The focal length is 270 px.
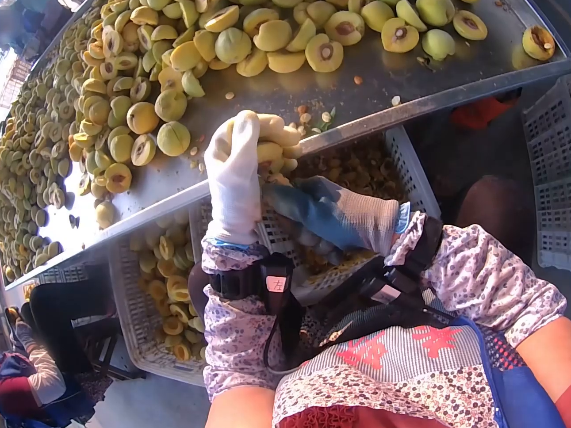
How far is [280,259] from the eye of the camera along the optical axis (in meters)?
0.29

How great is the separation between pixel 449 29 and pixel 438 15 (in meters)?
0.04

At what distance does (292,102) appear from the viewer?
1.290 ft

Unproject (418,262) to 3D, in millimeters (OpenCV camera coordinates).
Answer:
(130, 49, 243)

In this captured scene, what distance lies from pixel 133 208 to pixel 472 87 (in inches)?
24.08

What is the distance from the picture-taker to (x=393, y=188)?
614 mm

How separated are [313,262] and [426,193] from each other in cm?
36.0

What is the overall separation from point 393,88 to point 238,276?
33.1cm

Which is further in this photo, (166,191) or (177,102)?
(166,191)

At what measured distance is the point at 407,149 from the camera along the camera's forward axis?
46.4 cm

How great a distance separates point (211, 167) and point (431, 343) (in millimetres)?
278

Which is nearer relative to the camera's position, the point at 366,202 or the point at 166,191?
the point at 366,202

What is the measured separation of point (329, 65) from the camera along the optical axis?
35.4 centimetres

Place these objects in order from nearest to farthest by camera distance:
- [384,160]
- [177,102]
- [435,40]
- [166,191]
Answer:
[435,40] → [177,102] → [166,191] → [384,160]

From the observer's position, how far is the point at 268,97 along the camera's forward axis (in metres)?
0.41

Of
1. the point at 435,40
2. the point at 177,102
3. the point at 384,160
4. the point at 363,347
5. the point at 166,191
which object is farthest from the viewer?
the point at 384,160

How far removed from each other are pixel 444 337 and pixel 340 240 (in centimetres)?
14.4

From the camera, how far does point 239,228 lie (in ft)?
0.94

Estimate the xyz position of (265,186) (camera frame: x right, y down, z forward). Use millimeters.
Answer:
(-21, -29, 285)

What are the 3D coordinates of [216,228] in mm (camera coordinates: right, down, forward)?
(-75, 16, 290)

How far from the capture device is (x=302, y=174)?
674 millimetres

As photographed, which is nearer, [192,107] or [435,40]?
[435,40]

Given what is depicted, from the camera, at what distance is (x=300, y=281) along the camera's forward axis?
62.6cm
